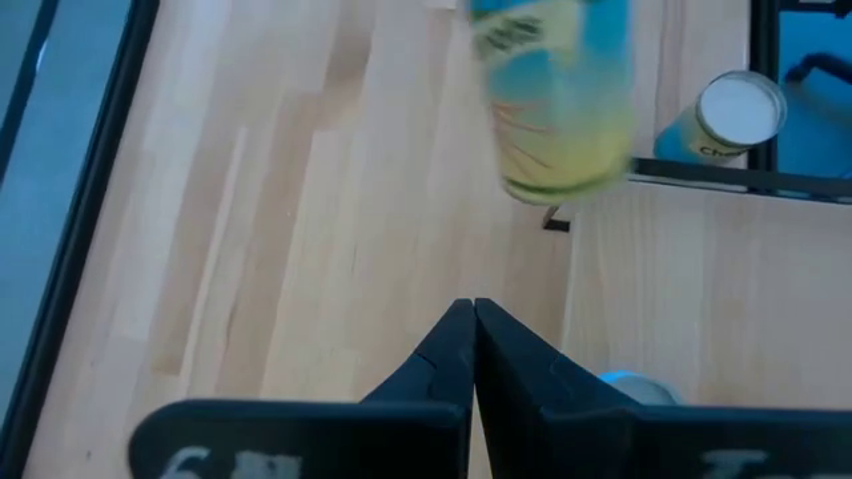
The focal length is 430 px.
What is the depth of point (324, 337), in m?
0.456
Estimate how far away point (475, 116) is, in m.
0.487
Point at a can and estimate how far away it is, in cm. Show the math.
Location: (735, 117)
Endpoints: (702, 93), (736, 156)
Span in the image = √((736 - 702)² + (156 - 93)²) = 72 px
Real span ≈ 6.3 cm
Distance from the camera = focal length × real span / span in the image = 430 × 6.3 / 72 = 37.6 cm
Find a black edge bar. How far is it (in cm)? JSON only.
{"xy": [67, 272], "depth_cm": 48.0}
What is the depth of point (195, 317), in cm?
47.2
